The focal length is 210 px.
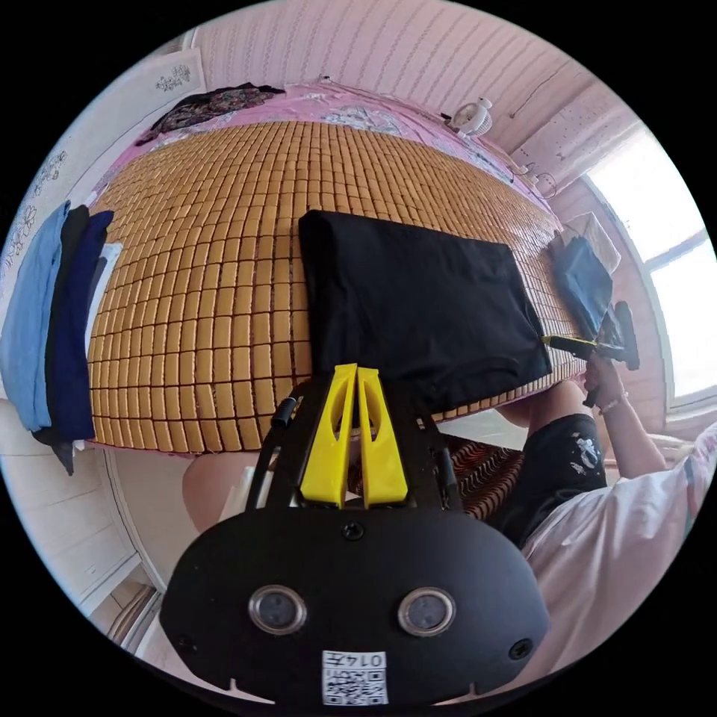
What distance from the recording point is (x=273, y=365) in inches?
9.16

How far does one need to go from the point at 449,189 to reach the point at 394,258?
0.38m

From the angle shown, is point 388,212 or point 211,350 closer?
point 211,350

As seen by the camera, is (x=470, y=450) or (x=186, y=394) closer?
(x=186, y=394)

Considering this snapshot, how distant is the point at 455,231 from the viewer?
1.251 ft

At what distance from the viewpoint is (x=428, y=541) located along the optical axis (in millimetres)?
42

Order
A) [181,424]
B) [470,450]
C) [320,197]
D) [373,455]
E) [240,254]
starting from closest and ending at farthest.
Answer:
[373,455] < [181,424] < [240,254] < [320,197] < [470,450]

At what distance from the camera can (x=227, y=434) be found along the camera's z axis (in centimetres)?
21.0

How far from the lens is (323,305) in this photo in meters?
0.25

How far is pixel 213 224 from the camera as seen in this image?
23.9 cm

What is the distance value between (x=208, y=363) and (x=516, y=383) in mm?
491

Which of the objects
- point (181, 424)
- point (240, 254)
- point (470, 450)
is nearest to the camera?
point (181, 424)

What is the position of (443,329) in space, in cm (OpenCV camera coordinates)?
(12.6, -5.4, 30.2)

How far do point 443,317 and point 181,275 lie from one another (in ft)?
1.29

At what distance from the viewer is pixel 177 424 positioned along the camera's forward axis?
0.19m

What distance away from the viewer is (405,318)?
0.941 feet

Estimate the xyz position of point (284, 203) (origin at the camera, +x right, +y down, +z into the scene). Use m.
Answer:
(-0.127, -0.273, 0.279)

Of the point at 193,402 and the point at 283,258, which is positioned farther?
the point at 283,258

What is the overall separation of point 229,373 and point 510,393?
44.8 cm

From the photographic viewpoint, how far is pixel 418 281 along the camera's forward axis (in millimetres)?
306

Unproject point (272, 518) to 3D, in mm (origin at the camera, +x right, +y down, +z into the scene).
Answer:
(-25, 43, 46)

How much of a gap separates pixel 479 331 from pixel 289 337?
299mm

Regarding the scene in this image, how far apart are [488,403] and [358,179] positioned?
0.50 metres
